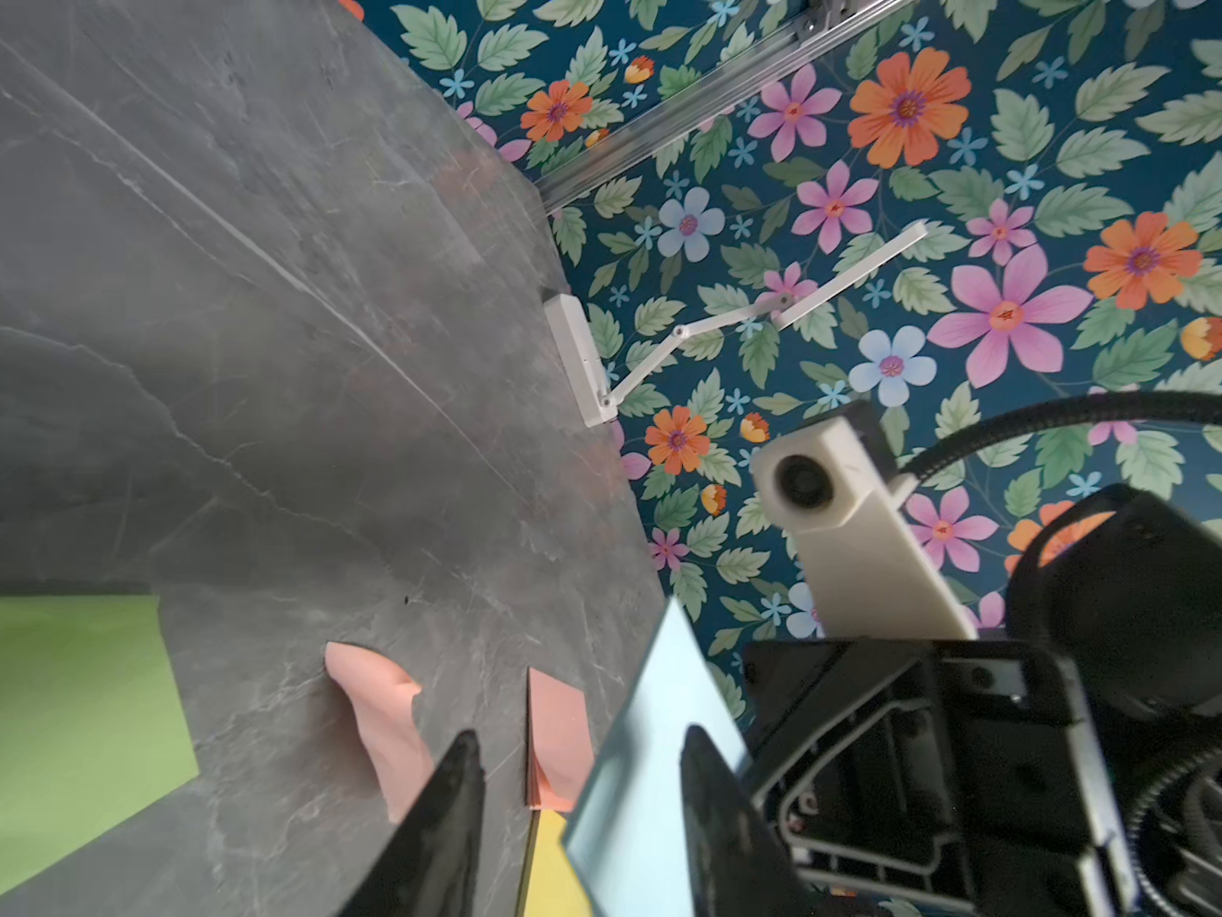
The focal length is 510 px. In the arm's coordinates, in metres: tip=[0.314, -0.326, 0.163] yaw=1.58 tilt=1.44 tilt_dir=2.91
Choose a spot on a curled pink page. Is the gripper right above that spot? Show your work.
Curled pink page: at (378, 685)
Going straight down, the gripper lands at: (131, 853)
Offset right in the picture ≈ 0.059 m
Offset up in the picture ≈ 0.068 m
Picture right, in the arm's axes = (cos(yaw), sin(yaw)) = (cos(1.58), sin(1.58)) = (-0.009, 1.000)
Picture up, in the arm's axes = (-sin(yaw), cos(yaw)) = (-1.000, -0.009)
Move = offset right × picture right + offset up × picture up = 0.059 × (-0.009, 1.000) + 0.068 × (-1.000, -0.009) = (-0.069, 0.058) m
New position = tip + move = (0.314, -0.326) + (-0.069, 0.058) = (0.245, -0.268) m
Distance to move = √((-0.069)² + 0.058²) = 0.090 m
Lined up (within 0.02 m)? 0.090 ≥ 0.02, so no
